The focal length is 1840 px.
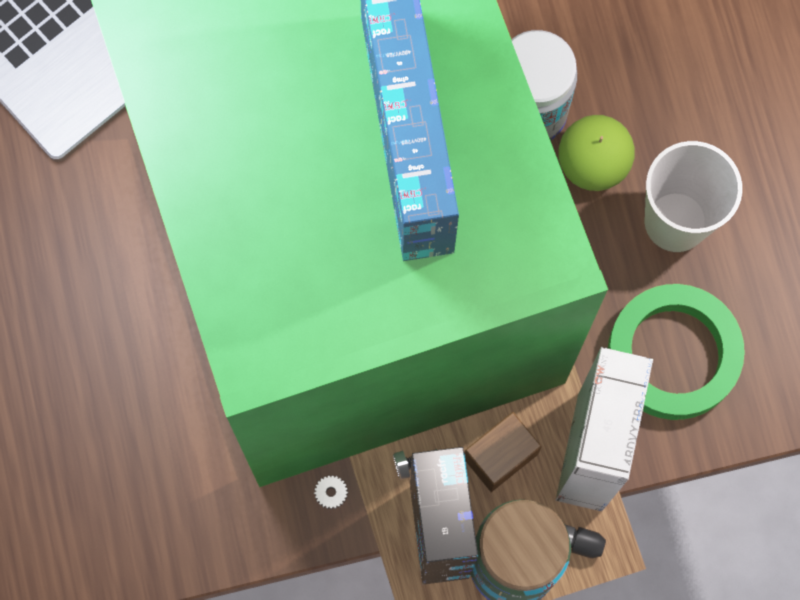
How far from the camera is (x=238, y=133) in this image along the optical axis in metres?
1.264

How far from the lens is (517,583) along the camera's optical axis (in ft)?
4.463

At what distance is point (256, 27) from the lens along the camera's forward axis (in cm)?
128.3

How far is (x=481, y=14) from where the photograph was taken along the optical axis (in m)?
1.286

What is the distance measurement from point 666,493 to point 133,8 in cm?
121.1

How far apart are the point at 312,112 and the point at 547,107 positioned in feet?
0.971

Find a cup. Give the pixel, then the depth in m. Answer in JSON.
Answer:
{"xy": [690, 195], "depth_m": 1.573}

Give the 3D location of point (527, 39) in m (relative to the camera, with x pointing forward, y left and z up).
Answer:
(1.497, -0.104, 0.211)

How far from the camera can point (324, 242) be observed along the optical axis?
4.084 ft

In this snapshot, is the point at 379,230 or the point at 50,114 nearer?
the point at 379,230

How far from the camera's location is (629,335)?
1526 mm

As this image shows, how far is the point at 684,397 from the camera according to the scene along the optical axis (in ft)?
4.964

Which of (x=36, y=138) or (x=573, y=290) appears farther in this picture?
(x=36, y=138)

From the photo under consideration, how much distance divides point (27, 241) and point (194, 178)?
0.361m

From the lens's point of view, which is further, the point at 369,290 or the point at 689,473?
the point at 689,473

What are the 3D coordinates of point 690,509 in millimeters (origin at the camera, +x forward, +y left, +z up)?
(2282, -360, -259)

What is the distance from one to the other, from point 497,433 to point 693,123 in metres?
0.334

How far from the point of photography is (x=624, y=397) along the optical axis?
135.9 centimetres
